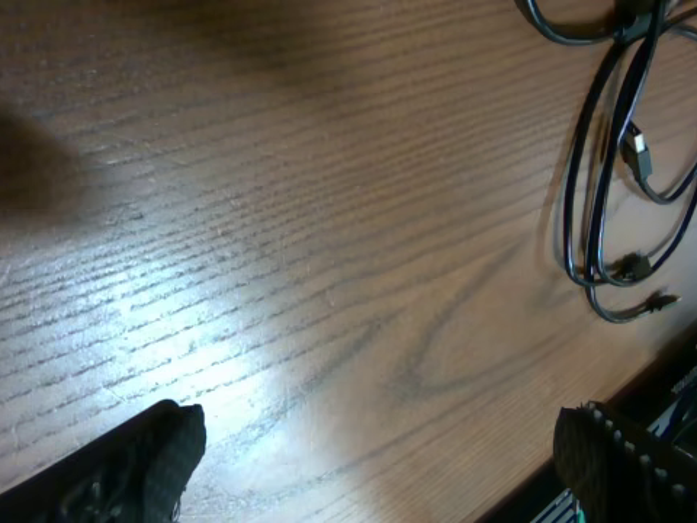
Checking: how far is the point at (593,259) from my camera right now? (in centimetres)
Maybe 26.3 cm.

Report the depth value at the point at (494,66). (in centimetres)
17.9 cm from the camera.

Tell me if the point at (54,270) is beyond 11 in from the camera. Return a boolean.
False

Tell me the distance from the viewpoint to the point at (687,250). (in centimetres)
About 33.8 cm.

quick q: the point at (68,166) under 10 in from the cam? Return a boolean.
True

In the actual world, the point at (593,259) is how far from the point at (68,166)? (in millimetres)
The distance is about 255 mm.

